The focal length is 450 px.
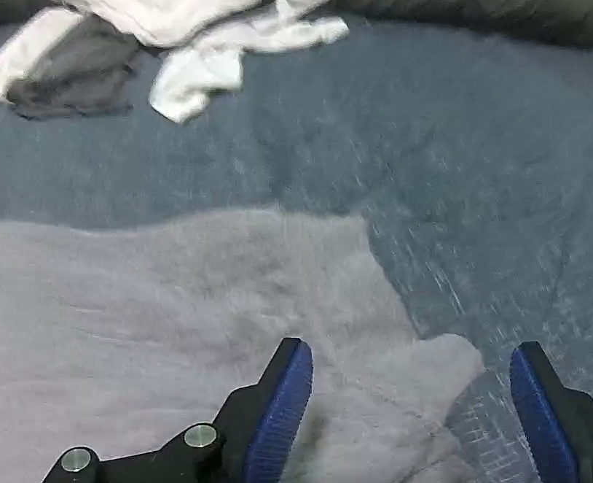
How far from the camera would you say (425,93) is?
56.1cm

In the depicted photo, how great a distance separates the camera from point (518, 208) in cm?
40.4

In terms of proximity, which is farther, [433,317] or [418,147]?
[418,147]

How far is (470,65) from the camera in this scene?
2.174 ft

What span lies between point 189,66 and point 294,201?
26.5 centimetres

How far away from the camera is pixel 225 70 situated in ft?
1.70

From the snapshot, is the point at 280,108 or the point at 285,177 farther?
the point at 280,108

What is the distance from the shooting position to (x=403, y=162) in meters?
0.44

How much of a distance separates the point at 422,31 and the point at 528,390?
0.80 m

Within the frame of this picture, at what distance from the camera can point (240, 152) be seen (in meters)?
0.42

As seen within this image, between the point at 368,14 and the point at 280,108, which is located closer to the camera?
the point at 280,108

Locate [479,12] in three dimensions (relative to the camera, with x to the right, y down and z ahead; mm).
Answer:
(336, -453, 739)

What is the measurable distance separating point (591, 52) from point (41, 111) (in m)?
1.08

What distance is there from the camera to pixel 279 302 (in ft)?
0.73

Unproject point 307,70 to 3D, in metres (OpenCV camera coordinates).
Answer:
(0.007, -0.226, 0.569)

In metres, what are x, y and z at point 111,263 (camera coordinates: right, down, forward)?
(-0.102, 0.012, 0.230)

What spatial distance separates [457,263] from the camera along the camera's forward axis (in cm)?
34.4

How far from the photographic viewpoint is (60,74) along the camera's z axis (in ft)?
1.47

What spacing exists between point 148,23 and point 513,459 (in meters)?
0.64

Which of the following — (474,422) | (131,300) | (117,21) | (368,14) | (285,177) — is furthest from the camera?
(368,14)

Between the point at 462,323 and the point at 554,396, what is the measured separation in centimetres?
22.7

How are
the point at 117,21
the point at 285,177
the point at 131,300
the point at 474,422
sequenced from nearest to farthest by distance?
the point at 131,300 < the point at 474,422 < the point at 285,177 < the point at 117,21

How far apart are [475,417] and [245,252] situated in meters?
0.17
